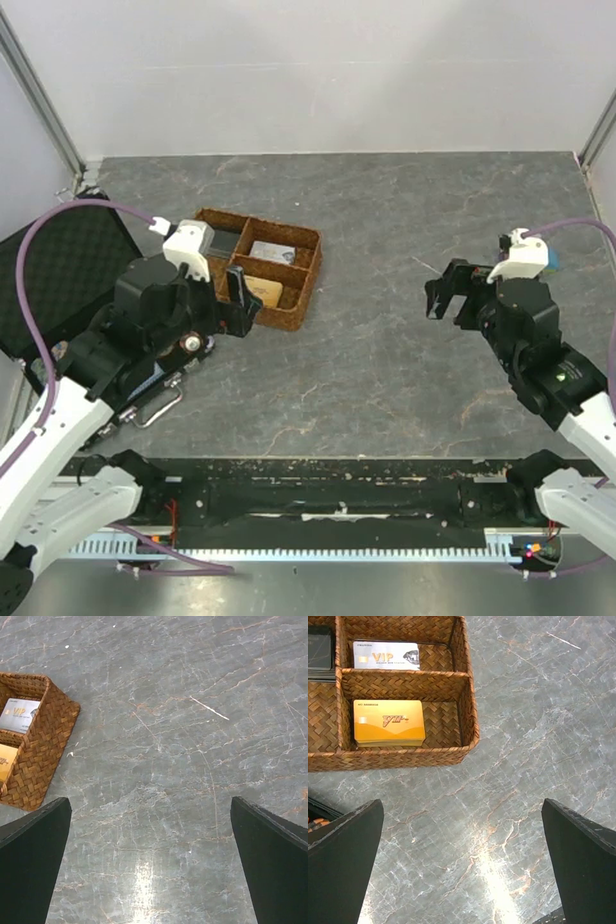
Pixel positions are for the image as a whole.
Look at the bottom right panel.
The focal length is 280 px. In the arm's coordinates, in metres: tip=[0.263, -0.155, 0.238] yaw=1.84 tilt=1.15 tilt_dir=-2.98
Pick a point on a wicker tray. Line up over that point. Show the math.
Wicker tray: pixel (343, 682)
Spot straight below the gripper: (424, 829)
Gap right in the picture ~ -0.104 m
Gap up in the picture ~ 0.160 m
Picture right, in the arm's axes = (cos(yaw), sin(yaw)) = (cos(1.84), sin(1.84)) = (-0.266, 0.964)
Picture up, in the arm's axes = (-sin(yaw), cos(yaw)) = (-0.964, -0.266)
Move = gap right * picture right + gap up * picture up = -0.104 * (-0.266, 0.964) + 0.160 * (-0.964, -0.266) = (-0.127, -0.143) m
New position = tip + move = (0.263, -0.155) + (-0.127, -0.143) = (0.136, -0.298) m
Length of the move = sqrt((-0.127)**2 + (-0.143)**2) = 0.191 m
Lined up before moving (within 0.02 m)? 0.191 >= 0.02, so no
